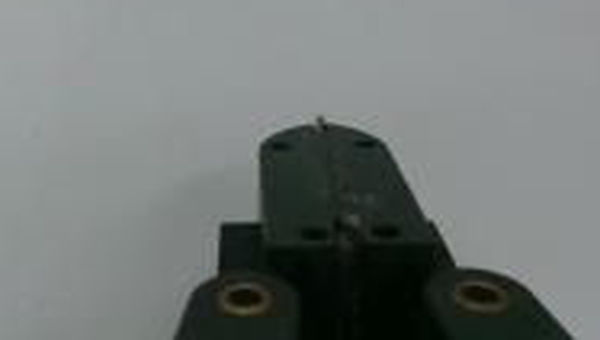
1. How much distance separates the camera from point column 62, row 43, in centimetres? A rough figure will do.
15 centimetres
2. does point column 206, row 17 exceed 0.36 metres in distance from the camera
no
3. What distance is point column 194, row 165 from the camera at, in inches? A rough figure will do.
5 inches
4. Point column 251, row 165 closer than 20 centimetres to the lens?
yes
